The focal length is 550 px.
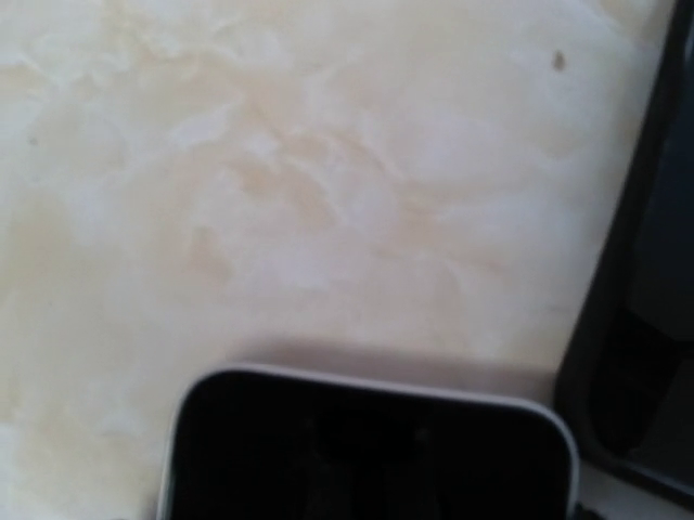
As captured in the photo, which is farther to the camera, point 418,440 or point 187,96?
point 187,96

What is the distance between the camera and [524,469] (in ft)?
0.293

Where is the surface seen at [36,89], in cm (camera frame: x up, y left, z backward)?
(4.0, 7.1, -11.5)

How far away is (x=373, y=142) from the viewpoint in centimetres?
11.1

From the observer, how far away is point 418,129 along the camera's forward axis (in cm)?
11.2

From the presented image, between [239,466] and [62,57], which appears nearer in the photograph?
[239,466]

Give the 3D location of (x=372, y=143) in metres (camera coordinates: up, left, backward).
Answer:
(0.024, -0.006, -0.111)

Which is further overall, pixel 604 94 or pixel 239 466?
pixel 604 94

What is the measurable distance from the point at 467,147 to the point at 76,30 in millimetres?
95

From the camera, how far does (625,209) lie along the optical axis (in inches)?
4.12

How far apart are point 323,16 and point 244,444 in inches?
3.56

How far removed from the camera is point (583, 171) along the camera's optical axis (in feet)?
0.359

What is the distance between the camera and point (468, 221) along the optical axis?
108mm

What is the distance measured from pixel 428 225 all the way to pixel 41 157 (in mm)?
85

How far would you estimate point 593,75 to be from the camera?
11.4 cm

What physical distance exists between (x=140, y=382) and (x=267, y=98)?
64 millimetres

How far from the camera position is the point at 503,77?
114mm

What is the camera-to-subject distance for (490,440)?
0.295 feet

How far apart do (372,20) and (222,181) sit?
0.049 meters

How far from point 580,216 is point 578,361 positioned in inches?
1.17

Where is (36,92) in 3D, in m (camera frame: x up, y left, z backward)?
(0.039, 0.071, -0.115)
